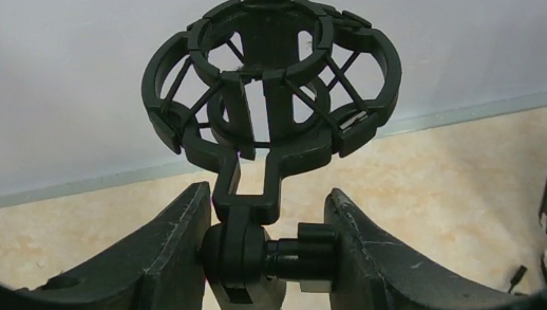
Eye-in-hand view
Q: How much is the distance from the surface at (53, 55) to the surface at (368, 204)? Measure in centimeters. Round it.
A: About 41 cm.
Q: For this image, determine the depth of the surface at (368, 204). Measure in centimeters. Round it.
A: About 57 cm.
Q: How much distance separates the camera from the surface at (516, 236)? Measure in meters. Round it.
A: About 0.52 m.
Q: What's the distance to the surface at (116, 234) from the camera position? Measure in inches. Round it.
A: About 23 in.
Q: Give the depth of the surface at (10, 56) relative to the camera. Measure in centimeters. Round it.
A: About 49 cm.
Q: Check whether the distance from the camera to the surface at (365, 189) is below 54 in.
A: Yes.
